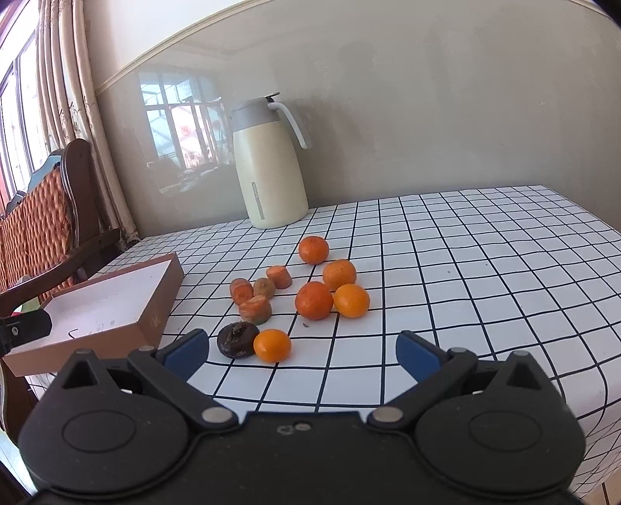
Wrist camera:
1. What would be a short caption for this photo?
Gripper facing fruit on a table
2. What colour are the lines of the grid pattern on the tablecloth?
Black
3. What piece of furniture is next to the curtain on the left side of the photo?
A wooden seat with a brown tufted back is next to the curtain.
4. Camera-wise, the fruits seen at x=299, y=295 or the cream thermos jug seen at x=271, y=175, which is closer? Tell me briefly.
Pretty sure it's the fruits.
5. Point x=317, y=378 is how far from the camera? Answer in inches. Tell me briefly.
8.8 in.
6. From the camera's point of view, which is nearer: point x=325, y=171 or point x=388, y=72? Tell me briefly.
Looks like point x=388, y=72.
